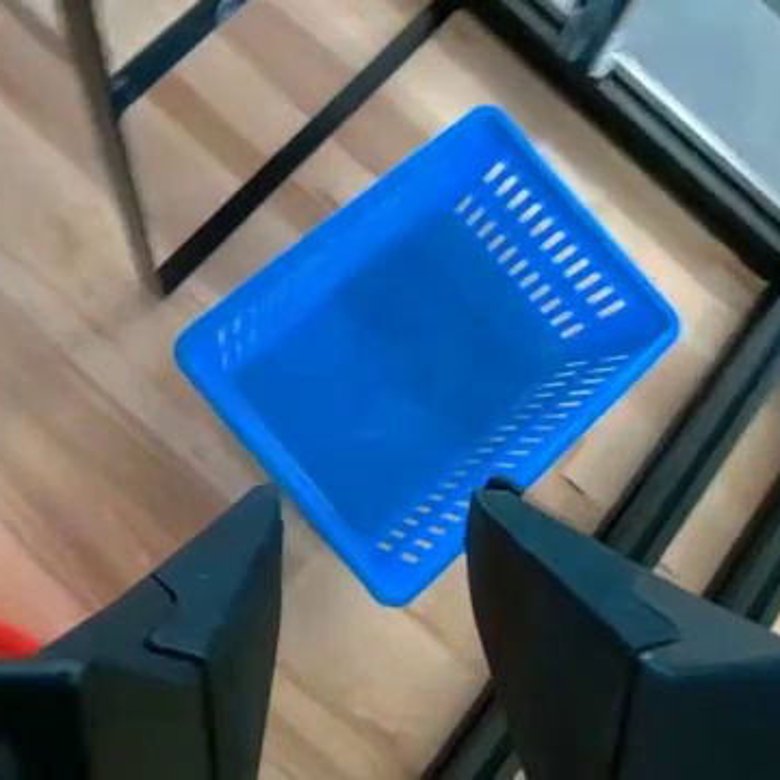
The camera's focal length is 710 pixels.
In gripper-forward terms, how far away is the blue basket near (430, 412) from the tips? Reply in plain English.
The fingertips would come level with the blue basket after a forward move of 0.186m.
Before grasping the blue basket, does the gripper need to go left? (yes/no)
No.
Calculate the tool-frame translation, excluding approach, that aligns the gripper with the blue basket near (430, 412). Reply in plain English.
To line the gripper up with the blue basket near (430, 412) in its own frame, it should move 0.039m to the right and 0.059m down.
